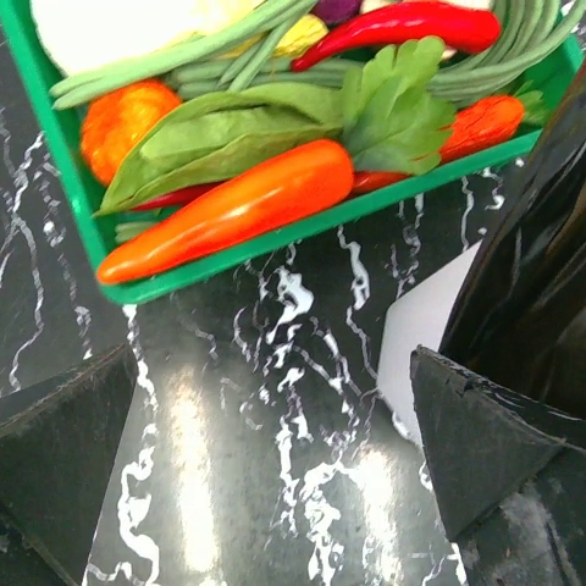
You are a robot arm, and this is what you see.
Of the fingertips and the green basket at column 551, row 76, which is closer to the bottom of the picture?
The fingertips are closer to the bottom edge than the green basket at column 551, row 76.
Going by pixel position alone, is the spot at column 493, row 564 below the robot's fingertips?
Yes.
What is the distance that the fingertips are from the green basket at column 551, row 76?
34.4 centimetres, roughly.
